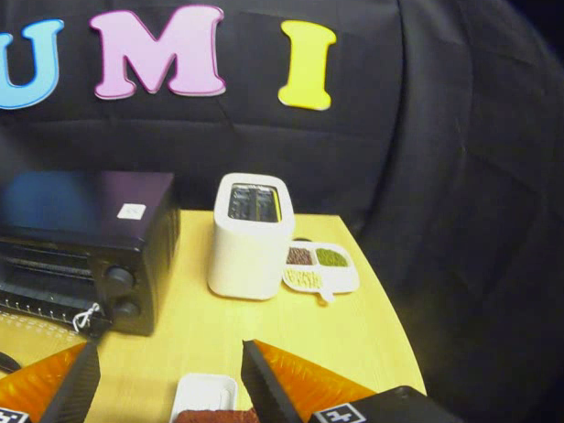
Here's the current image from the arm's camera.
- Give me the depth of pixel <372, 85>.
- 76.7 centimeters
- What depth would a depth sensor at the camera report for pixel <159, 27>?
- 56.4 centimeters
- So how far is pixel <372, 85> from pixel <159, 27>?
- 58.5 centimeters
- Based on this photo, what's the distance between pixel <164, 181> and pixel <409, 167>?
- 73.1 centimeters
- how far is pixel <363, 356> from pixel <34, 29> in real life
- 108.4 centimeters
- Depth-wise, pixel <164, 181> or pixel <178, 128>: which comes first?
- pixel <164, 181>
- Work out which of pixel <409, 167> and pixel <363, 356> is closer to the camera.
- pixel <363, 356>
- At what distance from the camera does pixel <34, 29> appear?
- 44.7 centimeters
